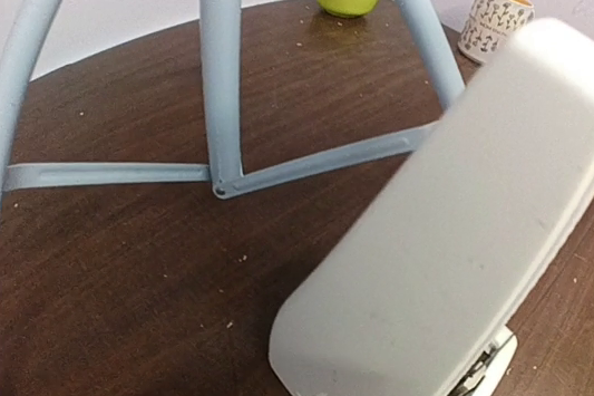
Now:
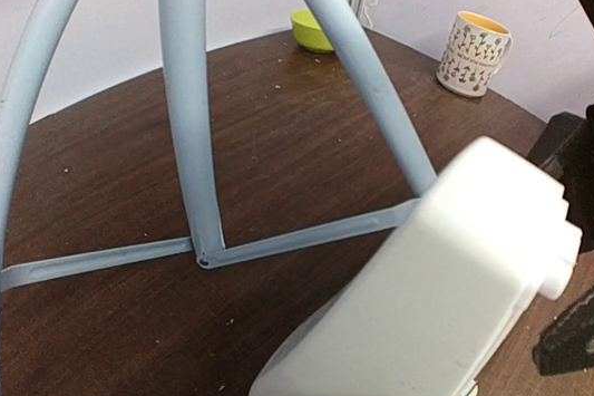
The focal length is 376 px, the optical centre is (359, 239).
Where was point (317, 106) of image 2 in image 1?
[338, 63]
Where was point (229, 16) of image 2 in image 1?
out of view
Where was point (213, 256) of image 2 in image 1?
[230, 183]
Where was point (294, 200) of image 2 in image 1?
[314, 146]
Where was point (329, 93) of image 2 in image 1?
[351, 52]
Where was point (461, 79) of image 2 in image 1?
[483, 48]
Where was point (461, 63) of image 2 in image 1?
[484, 32]
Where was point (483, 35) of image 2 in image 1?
[506, 5]
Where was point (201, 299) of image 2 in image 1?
[213, 235]
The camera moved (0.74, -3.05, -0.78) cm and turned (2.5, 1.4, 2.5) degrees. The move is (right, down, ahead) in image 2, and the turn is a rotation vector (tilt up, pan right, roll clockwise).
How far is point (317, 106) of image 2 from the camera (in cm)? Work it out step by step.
Match in image 1: (338, 63)
Lens distortion: too large to triangulate
Depth by eye ≈ 44.2 cm
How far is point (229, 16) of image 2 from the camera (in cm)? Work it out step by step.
Match in image 1: out of view, so can't triangulate
Depth by eye ≈ 51.5 cm
